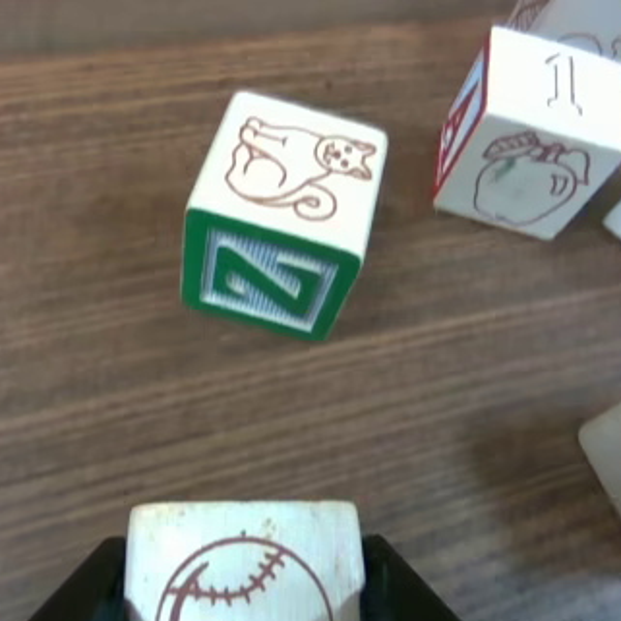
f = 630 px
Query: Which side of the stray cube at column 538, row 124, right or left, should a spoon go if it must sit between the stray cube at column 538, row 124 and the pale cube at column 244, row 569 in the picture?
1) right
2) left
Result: 2)
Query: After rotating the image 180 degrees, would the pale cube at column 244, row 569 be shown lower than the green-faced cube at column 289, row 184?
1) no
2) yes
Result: 1)
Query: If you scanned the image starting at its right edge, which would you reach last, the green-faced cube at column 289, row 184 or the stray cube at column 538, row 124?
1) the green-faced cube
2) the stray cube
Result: 1)
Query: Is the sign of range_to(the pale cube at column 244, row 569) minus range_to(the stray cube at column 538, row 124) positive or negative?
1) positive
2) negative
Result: 2)
